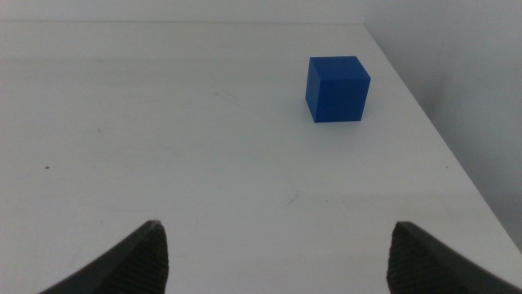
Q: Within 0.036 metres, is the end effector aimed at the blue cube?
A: No.
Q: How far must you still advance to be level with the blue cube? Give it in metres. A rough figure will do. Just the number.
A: 0.26
